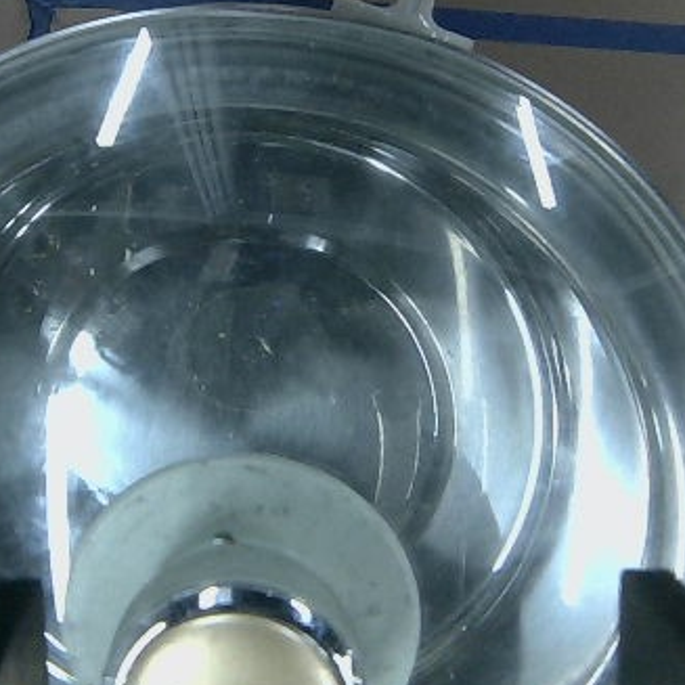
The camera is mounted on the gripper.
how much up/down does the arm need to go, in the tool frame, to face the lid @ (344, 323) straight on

2.8 cm up.

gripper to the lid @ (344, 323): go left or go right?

Right.

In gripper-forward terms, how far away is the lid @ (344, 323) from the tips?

9.8 cm.

